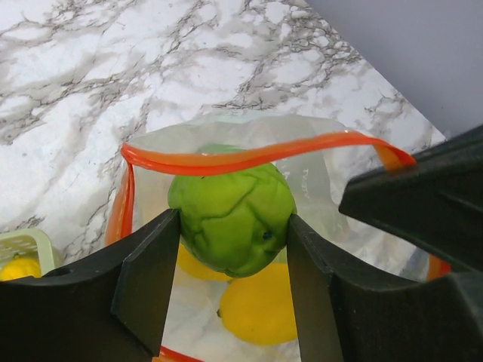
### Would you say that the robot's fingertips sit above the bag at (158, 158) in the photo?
no

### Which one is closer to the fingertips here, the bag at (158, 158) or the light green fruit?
light green fruit

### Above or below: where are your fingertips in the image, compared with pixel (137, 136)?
below

